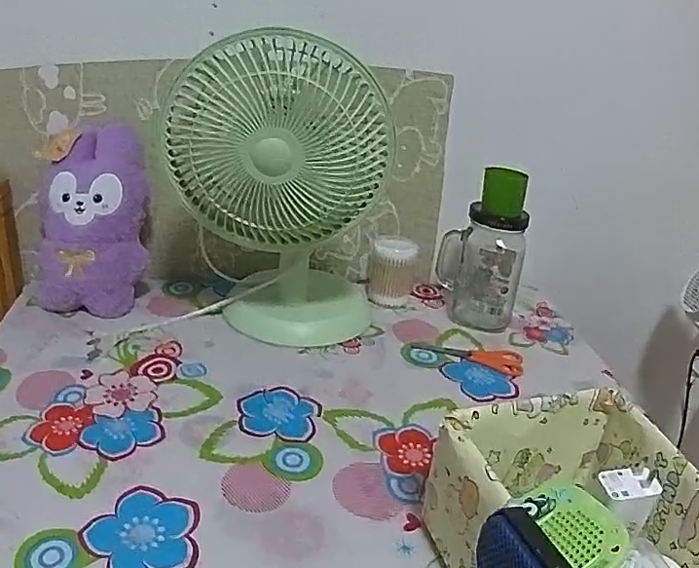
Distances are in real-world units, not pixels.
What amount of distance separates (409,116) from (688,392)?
0.585 metres

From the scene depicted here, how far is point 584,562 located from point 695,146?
2.545 feet

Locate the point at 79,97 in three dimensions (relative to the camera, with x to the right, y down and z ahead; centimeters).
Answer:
(-31.5, -23.2, 64.5)

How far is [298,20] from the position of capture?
0.665m

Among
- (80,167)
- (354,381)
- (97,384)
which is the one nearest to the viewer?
(97,384)

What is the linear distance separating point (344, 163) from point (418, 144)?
0.870 ft

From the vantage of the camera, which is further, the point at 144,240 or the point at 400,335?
the point at 144,240

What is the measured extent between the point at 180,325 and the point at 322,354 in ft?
0.531

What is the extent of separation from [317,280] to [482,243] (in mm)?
204

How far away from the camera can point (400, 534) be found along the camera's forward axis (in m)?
0.400

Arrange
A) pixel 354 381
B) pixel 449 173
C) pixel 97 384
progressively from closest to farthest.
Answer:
pixel 97 384 < pixel 354 381 < pixel 449 173

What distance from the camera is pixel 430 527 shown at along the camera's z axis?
390mm

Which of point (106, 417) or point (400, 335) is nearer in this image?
point (106, 417)

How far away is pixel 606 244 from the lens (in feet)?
2.840

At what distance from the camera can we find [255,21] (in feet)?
2.152

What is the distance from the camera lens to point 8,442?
426 millimetres

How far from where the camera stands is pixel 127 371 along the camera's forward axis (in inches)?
21.51

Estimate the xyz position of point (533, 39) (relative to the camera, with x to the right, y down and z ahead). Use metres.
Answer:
(0.256, -0.321, 0.724)

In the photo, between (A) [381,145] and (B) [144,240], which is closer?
(A) [381,145]

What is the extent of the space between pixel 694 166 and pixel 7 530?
1014mm

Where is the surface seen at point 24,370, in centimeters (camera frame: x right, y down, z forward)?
(-31.8, 8.4, 52.4)

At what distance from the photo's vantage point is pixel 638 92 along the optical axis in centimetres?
77.7

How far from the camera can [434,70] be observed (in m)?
0.719
